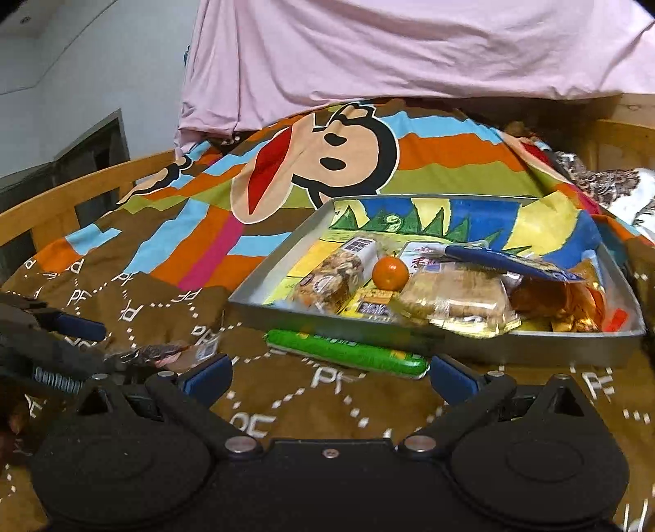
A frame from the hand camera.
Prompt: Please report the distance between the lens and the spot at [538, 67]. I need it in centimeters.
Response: Somewhere near 39.5 cm.

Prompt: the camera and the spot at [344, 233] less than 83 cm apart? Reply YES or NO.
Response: YES

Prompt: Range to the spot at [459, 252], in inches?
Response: 9.8 in or so.

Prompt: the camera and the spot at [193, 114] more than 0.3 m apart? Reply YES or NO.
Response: YES

